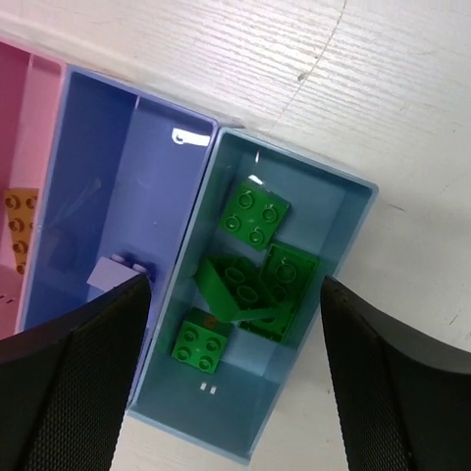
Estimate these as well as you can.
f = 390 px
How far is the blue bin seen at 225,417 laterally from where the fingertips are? Left 0.4 in
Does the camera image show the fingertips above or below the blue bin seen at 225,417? Above
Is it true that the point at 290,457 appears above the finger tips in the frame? No
